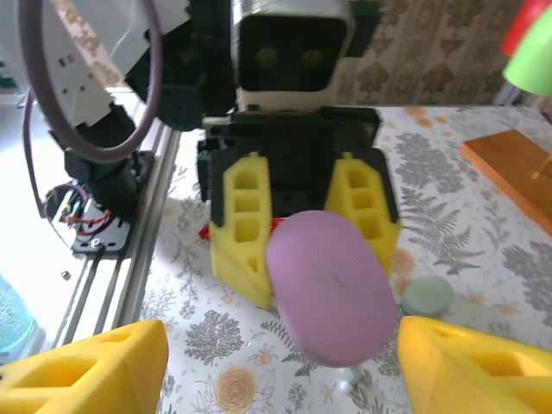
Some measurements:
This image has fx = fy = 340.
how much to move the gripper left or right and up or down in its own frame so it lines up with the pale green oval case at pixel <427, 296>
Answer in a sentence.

The gripper should go 16.9 cm to the right and 18.1 cm down.

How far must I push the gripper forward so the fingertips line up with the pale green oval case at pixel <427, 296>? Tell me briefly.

Roughly 23.0 cm.

